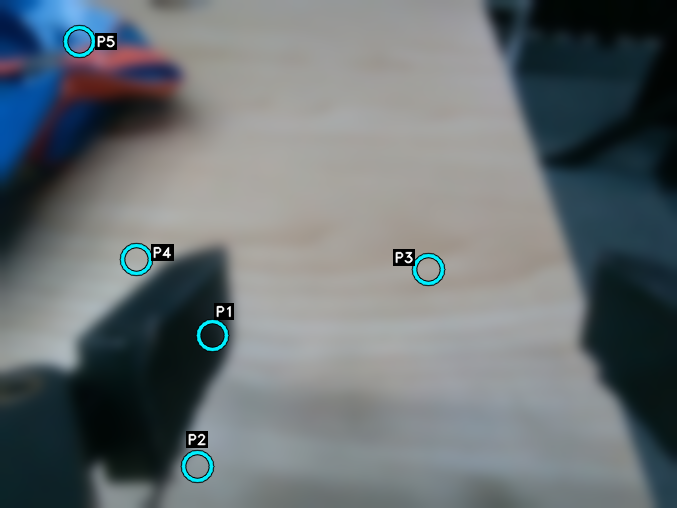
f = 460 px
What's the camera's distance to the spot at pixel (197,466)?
11.7 cm
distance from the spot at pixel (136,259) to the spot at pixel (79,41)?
14.6 cm
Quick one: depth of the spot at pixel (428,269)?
16.6 cm
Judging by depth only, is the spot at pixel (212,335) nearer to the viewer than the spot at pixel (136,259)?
yes
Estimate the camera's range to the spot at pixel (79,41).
24.2 cm
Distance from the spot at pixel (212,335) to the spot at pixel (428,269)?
9.7 cm
